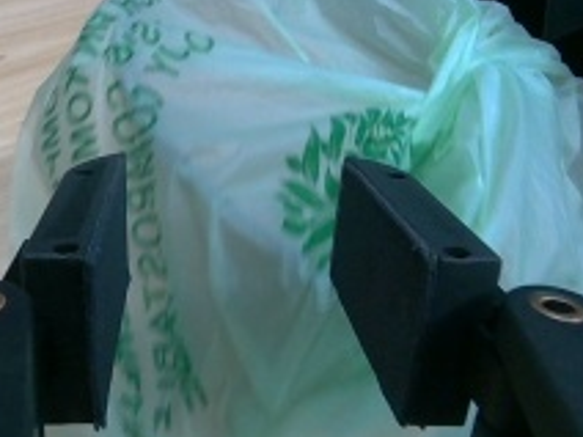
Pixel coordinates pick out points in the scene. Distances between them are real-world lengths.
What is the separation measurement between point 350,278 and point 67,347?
4.7cm

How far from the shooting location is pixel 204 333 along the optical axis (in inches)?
4.95

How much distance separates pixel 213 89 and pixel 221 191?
0.033m

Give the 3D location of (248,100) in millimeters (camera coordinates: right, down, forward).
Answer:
(-11, -28, 143)

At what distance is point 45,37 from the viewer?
37.8 centimetres

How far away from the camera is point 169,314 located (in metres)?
0.129

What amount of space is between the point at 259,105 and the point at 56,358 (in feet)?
0.280

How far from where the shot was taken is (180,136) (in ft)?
0.427

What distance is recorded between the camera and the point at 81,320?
0.239ft

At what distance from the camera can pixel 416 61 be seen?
7.44 inches

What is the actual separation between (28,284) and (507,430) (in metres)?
0.059

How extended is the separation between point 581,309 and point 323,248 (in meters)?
0.054

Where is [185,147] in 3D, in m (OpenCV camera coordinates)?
(-0.023, -0.016, 0.128)

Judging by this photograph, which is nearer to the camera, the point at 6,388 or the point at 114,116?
the point at 6,388

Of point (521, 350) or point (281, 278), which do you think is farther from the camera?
point (281, 278)

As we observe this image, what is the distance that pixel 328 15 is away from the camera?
19.6 centimetres

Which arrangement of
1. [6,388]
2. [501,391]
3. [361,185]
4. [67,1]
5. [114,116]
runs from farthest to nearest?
[67,1], [114,116], [361,185], [501,391], [6,388]

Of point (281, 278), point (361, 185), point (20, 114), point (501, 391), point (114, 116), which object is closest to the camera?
point (501, 391)

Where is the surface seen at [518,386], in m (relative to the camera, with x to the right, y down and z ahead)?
(0.024, 0.018, 0.070)

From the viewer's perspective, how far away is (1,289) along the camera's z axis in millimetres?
68

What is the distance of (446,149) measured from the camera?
0.156 m

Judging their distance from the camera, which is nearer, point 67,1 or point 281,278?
point 281,278

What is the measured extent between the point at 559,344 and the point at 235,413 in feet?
0.276
